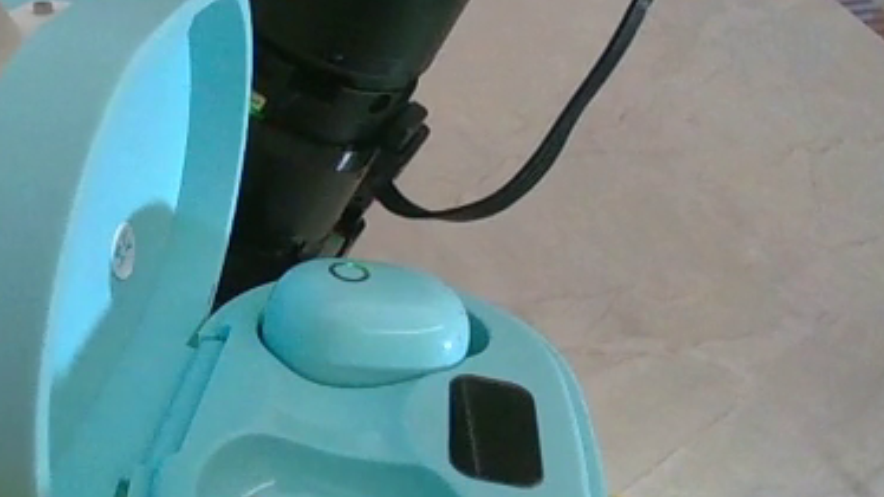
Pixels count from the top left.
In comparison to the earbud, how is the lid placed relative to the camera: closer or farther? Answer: Closer.
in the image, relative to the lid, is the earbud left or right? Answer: Right.
